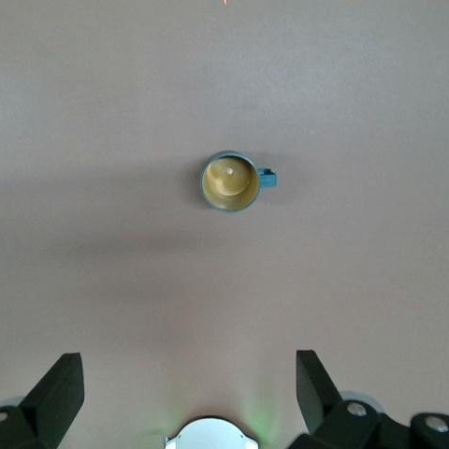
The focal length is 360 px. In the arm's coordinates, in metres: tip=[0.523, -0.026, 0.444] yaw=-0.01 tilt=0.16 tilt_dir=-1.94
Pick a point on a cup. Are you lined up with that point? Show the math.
Cup: pixel (233, 181)
Where the gripper would land: (219, 193)
Offset right in the image ≈ 0.023 m
Offset up in the image ≈ 0.017 m
Image right, in the arm's axes = (cos(yaw), sin(yaw)) = (cos(-0.01), sin(-0.01)) = (1.000, -0.010)
Image up, in the arm's axes = (-sin(yaw), cos(yaw)) = (0.010, 1.000)
Move = offset right * image right + offset up * image up = 0.023 * (1.000, -0.010) + 0.017 * (0.010, 1.000) = (0.023, 0.017) m
New position = tip + move = (0.523, -0.026) + (0.023, 0.017) = (0.546, -0.009) m
Distance to move = sqrt(0.023^2 + 0.017^2) = 0.029 m
Lined up (within 0.02 m)? 0.029 >= 0.02, so no
